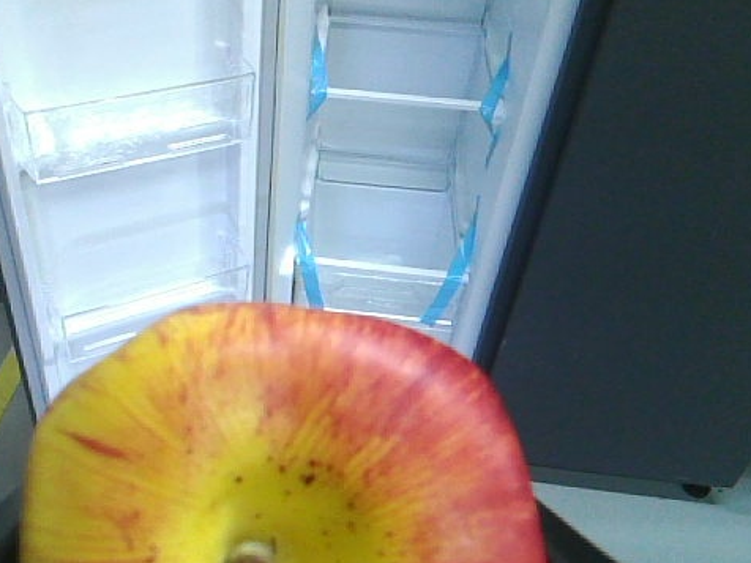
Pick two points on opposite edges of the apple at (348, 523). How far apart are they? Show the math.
True size ≈ 6.2 cm
Opposite edges: (22, 523), (538, 523)
Size in pixels = 538 − 22 = 516 px
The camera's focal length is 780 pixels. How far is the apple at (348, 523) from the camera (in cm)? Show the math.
Depth = focal length × true size / size in pixels = 780 × 6.2 / 516 = 9.4 cm
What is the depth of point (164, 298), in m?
1.109
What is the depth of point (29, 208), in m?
0.924
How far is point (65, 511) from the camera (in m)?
0.090
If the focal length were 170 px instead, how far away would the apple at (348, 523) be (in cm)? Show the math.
Depth = focal length × true size / size in pixels = 170 × 6.2 / 516 = 2.0 cm
